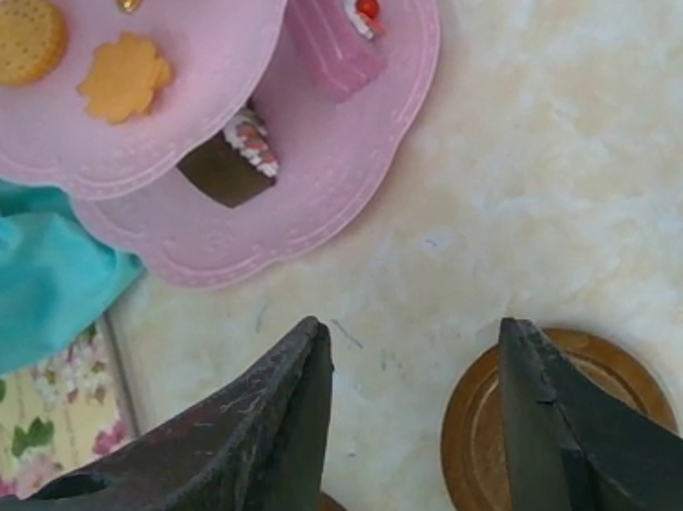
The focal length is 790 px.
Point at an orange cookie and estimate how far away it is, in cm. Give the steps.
Pixel: (128, 72)
Endpoints: (106, 121), (145, 39)
Span in the image = √((145 − 106)² + (121 − 39)²) = 91 px
Real span ≈ 4.1 cm
Distance = focal length × real span / span in the image = 790 × 4.1 / 91 = 35.6 cm
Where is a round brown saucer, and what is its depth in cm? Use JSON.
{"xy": [473, 417], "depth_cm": 37.3}
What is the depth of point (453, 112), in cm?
41.8
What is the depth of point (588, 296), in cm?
37.2
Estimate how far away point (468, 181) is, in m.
0.41
